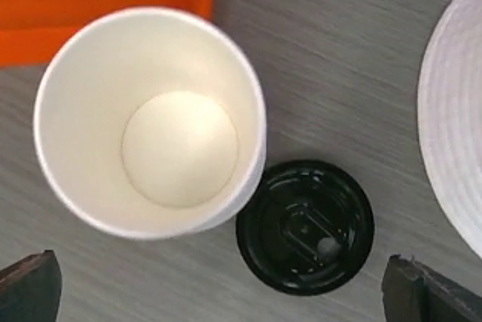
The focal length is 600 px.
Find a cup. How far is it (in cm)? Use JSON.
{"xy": [150, 105], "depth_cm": 29.5}
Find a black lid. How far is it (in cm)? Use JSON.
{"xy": [308, 220], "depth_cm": 40.0}
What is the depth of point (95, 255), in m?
0.423
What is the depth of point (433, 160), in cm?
40.7
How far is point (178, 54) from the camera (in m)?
0.256
